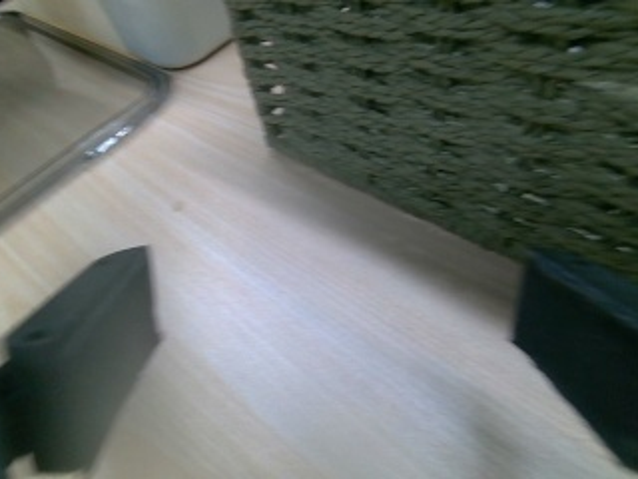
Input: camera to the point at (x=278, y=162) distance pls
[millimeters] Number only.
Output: 205
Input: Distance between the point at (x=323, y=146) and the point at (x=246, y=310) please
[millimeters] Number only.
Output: 74
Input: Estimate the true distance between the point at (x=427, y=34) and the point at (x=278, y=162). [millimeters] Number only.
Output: 103
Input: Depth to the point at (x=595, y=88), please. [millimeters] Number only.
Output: 100
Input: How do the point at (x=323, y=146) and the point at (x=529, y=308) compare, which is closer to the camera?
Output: point at (x=529, y=308)
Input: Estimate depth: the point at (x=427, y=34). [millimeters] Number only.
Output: 117
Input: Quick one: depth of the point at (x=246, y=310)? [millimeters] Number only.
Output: 160
